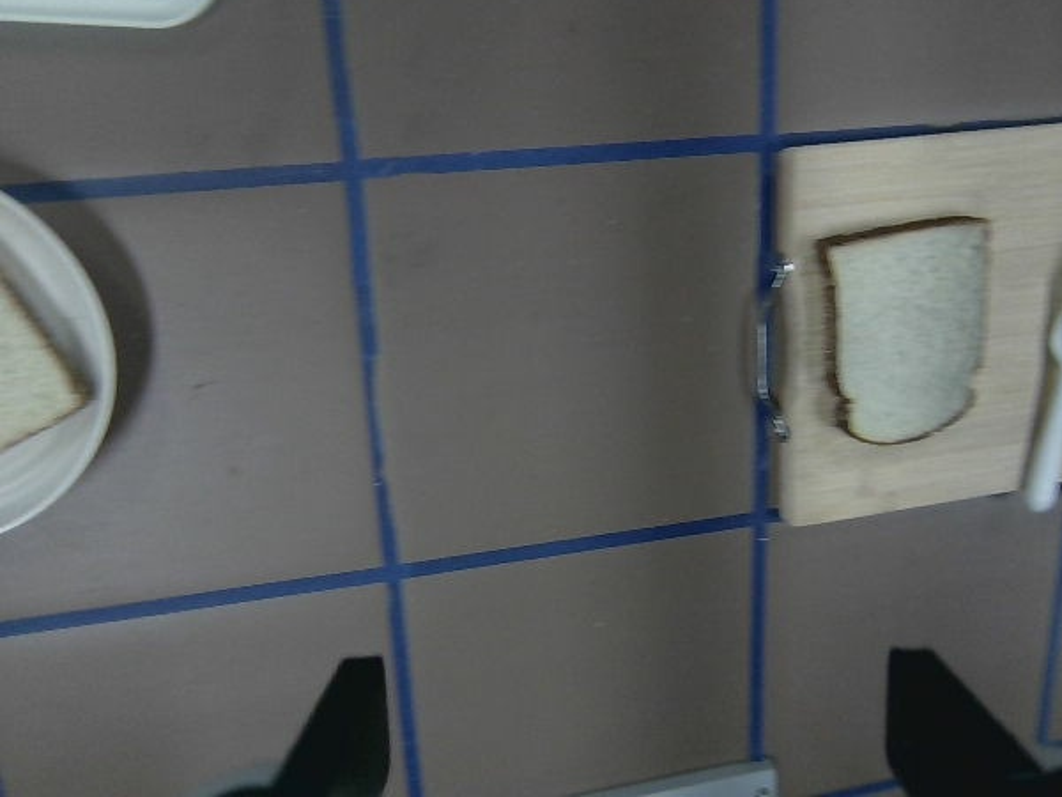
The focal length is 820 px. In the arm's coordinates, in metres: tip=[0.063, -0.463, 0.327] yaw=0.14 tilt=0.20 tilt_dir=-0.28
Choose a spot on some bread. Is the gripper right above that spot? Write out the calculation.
Bread: at (907, 287)
Spot straight below the gripper: (487, 366)
Offset right in the picture ≈ 0.250 m
Offset up in the picture ≈ 0.039 m
Picture right, in the arm's axes = (cos(yaw), sin(yaw)) = (cos(0.14), sin(0.14)) = (0.990, 0.140)
Picture up, in the arm's axes = (-sin(yaw), cos(yaw)) = (-0.140, 0.990)
Move = offset right · picture right + offset up · picture up = 0.250 · (0.990, 0.140) + 0.039 · (-0.140, 0.990) = (0.242, 0.074) m
New position = tip + move = (0.063, -0.463) + (0.242, 0.074) = (0.305, -0.389) m
Distance to move = √(0.242² + 0.074²) = 0.253 m
Lined up (within 0.02 m)? 0.253 ≥ 0.02, so no
